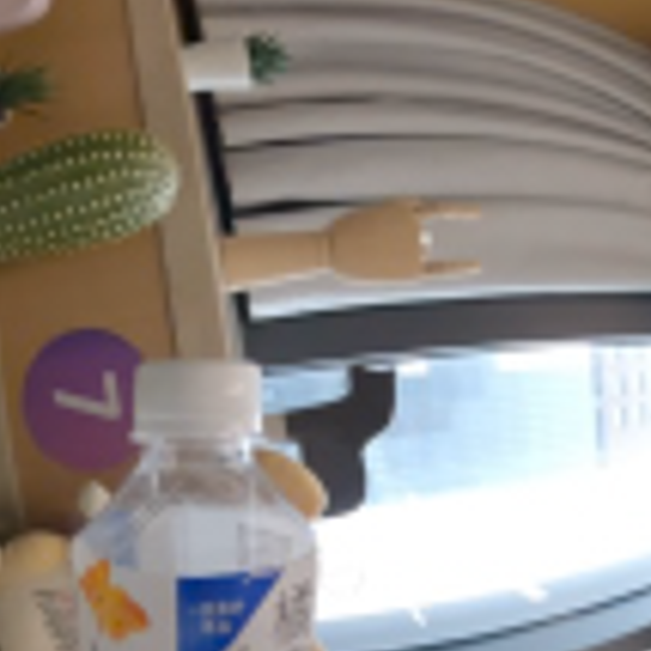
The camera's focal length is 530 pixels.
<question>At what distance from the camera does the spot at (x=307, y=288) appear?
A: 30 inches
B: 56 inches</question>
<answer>A</answer>
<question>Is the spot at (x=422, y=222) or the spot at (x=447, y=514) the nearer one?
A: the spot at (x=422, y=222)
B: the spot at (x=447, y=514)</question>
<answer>A</answer>
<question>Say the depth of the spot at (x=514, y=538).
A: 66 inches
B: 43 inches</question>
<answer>B</answer>
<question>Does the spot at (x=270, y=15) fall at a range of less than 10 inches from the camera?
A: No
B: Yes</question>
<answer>A</answer>
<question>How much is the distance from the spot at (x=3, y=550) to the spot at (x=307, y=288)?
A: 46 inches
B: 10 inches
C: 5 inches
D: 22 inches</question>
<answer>D</answer>
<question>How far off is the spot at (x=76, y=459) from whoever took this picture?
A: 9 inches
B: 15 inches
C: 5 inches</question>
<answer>B</answer>
